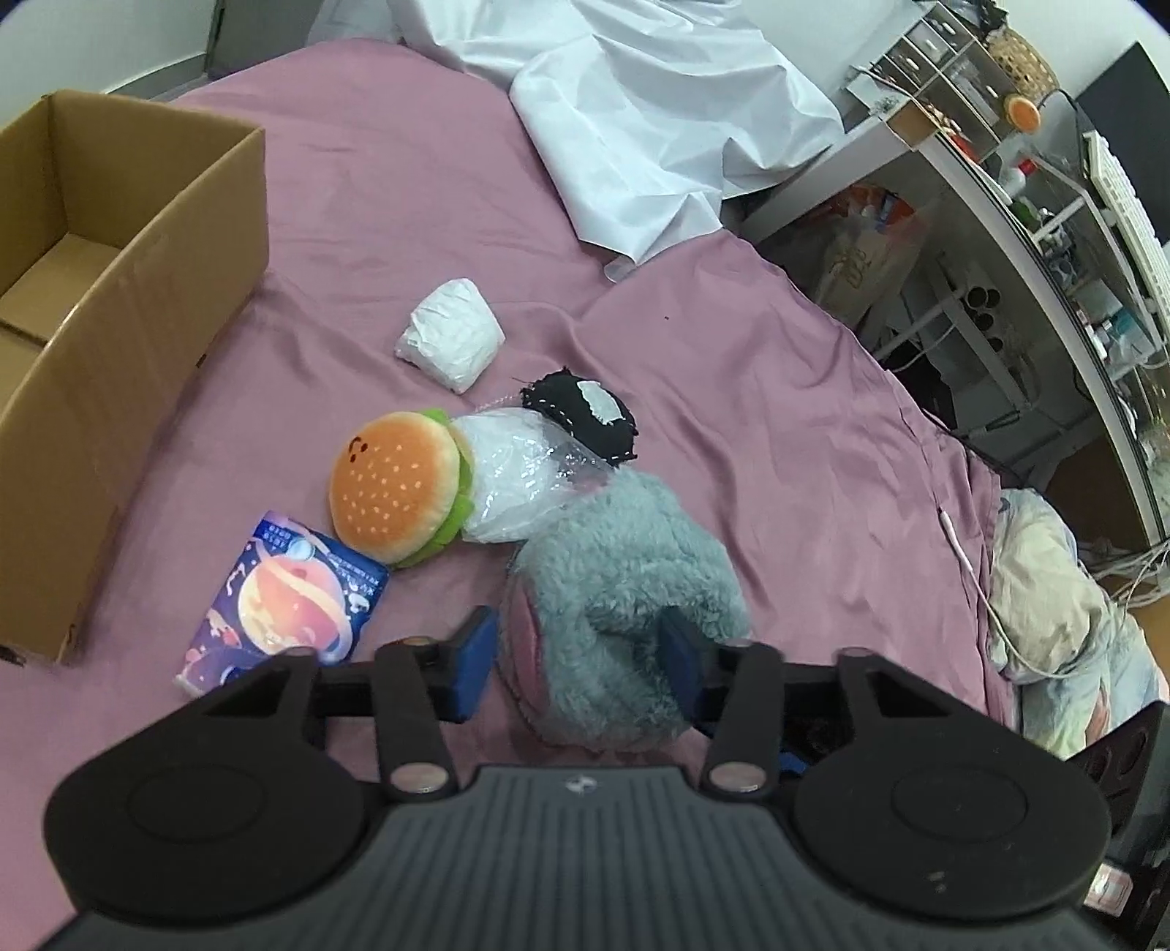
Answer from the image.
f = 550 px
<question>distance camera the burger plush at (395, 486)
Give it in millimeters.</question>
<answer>173 millimeters.</answer>
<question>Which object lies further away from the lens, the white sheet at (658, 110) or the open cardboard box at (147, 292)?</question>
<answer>The white sheet.</answer>
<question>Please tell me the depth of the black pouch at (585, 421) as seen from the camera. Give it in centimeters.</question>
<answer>24.5 centimeters.</answer>
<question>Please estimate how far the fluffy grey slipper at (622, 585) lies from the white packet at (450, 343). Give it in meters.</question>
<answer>0.147 meters.</answer>
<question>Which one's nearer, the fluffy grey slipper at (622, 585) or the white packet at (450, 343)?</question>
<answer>The fluffy grey slipper.</answer>
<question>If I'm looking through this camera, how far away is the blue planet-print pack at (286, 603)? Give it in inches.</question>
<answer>6.2 inches.</answer>
